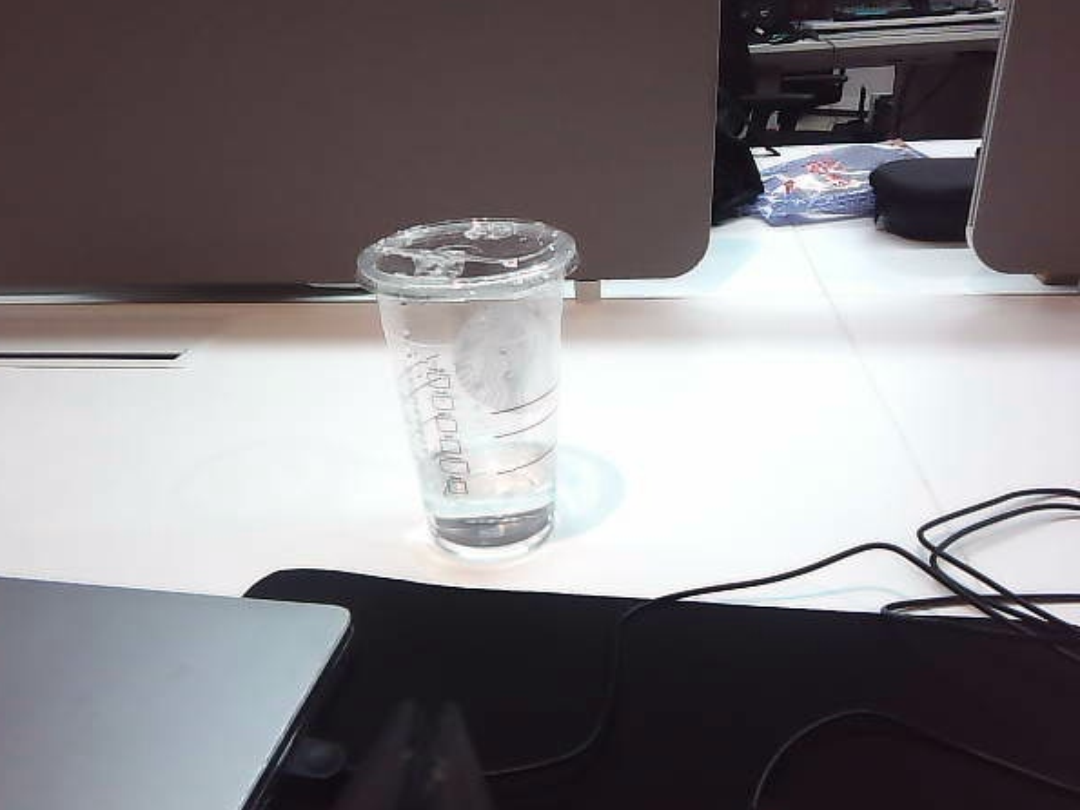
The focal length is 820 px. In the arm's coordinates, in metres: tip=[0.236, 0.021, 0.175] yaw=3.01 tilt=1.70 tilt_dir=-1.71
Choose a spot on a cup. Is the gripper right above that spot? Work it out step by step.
Cup: pixel (469, 289)
Where the gripper would land: below the image
Error right in the image ≈ -0.015 m
Error up in the image ≈ 0.247 m
Image right, in the arm's axes = (cos(yaw), sin(yaw)) = (cos(3.01), sin(3.01)) = (-0.991, 0.131)
Image up, in the arm's axes = (-sin(yaw), cos(yaw)) = (-0.131, -0.991)
Move = error right * image right + error up * image up = -0.015 * (-0.991, 0.131) + 0.247 * (-0.131, -0.991) = (-0.017, -0.247) m
Goal = tip + move = (0.236, 0.021) + (-0.017, -0.247) = (0.219, -0.226) m
Length of the move = sqrt((-0.017)^2 + (-0.247)^2) = 0.248 m
Lined up (within 0.02 m)? 0.248 >= 0.02, so no
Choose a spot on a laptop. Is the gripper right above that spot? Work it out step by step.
Laptop: pixel (102, 721)
Where the gripper would land: below the image
Error right in the image ≈ -0.145 m
Error up in the image ≈ 0.148 m
Image right, in the arm's axes = (cos(yaw), sin(yaw)) = (cos(3.01), sin(3.01)) = (-0.991, 0.131)
Image up, in the arm's axes = (-sin(yaw), cos(yaw)) = (-0.131, -0.991)
Move = error right * image right + error up * image up = -0.145 * (-0.991, 0.131) + 0.148 * (-0.131, -0.991) = (0.124, -0.166) m
Goal = tip + move = (0.236, 0.021) + (0.124, -0.166) = (0.360, -0.145) m
Length of the move = sqrt(0.124^2 + (-0.166)^2) = 0.207 m
Lined up (within 0.02 m)? 0.207 >= 0.02, so no
